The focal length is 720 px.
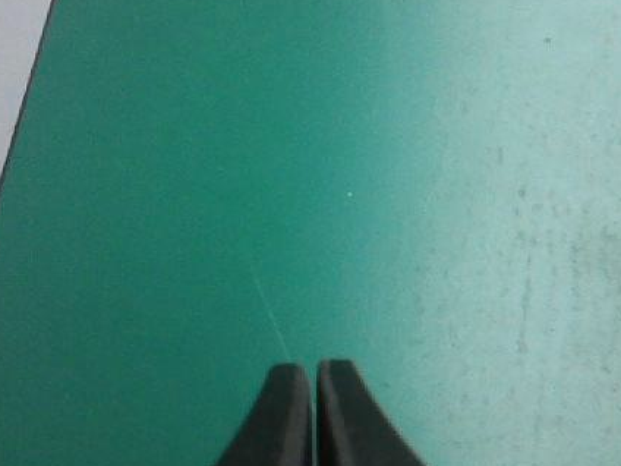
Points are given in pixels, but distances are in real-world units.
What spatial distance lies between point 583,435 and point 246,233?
17.6 centimetres

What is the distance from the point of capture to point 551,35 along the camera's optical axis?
366 millimetres

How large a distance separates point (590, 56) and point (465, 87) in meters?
0.063

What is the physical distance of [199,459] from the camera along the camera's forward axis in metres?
0.328

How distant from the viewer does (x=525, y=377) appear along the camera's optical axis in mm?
325

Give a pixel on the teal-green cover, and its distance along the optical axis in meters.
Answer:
(18, 204), 0.366 meters

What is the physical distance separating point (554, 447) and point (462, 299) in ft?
0.242

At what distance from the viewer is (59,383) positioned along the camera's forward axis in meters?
0.342

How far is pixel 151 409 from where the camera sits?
33.5cm

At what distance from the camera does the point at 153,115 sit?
37.2 centimetres

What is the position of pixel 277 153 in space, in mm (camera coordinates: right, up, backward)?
(-17, 40, -362)

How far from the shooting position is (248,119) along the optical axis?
1.205 feet

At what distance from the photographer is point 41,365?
345mm

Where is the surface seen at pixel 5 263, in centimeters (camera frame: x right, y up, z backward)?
(-15.1, -1.5, -35.9)

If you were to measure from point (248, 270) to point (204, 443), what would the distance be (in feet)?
0.267
